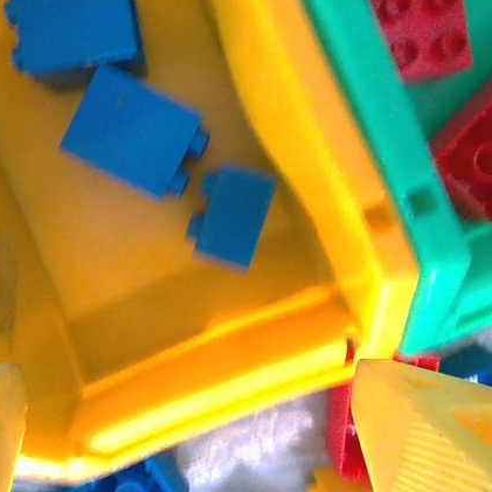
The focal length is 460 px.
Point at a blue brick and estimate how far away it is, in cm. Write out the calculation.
Position in the image: (136, 134)
Opposite edges: (79, 104), (185, 157)
Size in the image = sqrt((185 - 79)**2 + (157 - 104)**2) = 119 px
True size ~ 3.9 cm
Depth = focal length * true size / size in the image = 460 * 3.9 / 119 = 15.1 cm
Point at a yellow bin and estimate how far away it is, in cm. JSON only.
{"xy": [6, 251], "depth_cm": 15.9}
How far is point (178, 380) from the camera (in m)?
0.15
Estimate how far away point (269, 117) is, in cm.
13.5
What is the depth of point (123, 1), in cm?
14.8
